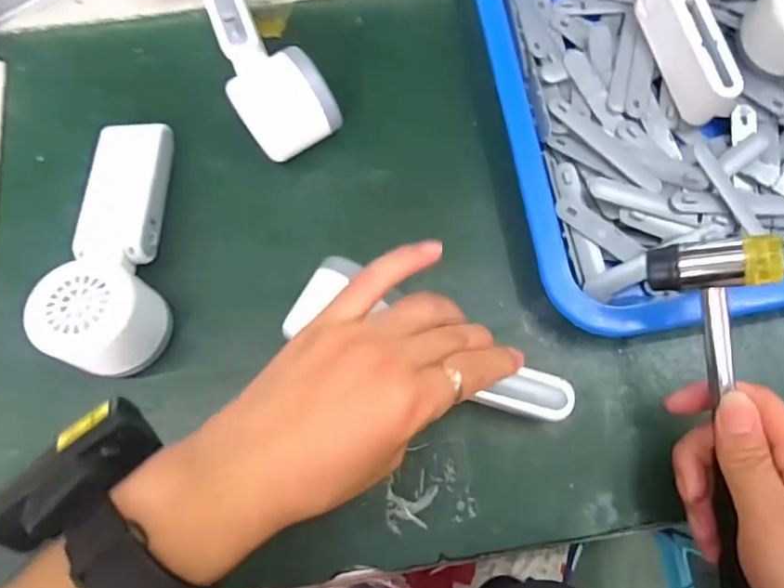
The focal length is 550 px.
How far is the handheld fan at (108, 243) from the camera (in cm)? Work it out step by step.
Edge pixels: (103, 127), (103, 377)
Actual span: about 15.5 cm
Apparent span = 377 - 127 = 250 px
Depth = focal length * actual span / apparent span = 550 * 15.5 / 250 = 34.1 cm
